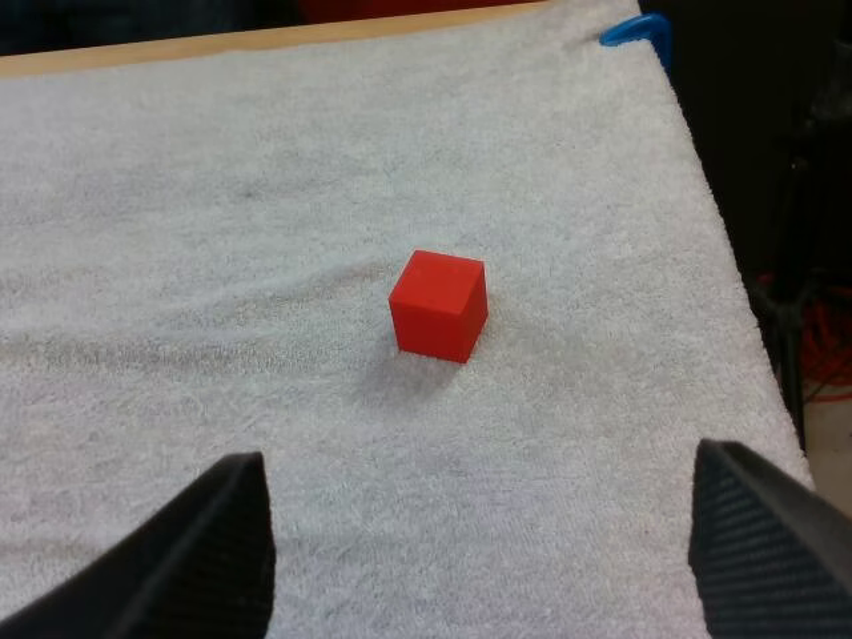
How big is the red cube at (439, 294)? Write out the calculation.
Actual size ≈ 5.4 cm
Opposite edges: (429, 355), (447, 254)
Apparent size = √((447 - 429)² + (355 - 254)²) = 103 px
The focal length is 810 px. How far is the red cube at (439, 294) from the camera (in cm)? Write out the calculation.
Distance = focal length · actual size / apparent size = 810 · 5.4 / 103 = 42.5 cm
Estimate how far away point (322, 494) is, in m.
0.379
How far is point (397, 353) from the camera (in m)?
0.434
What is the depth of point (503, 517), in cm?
36.3
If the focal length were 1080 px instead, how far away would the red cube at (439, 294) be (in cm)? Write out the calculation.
Distance = focal length · actual size / apparent size = 1080 · 5.4 / 103 = 56.6 cm
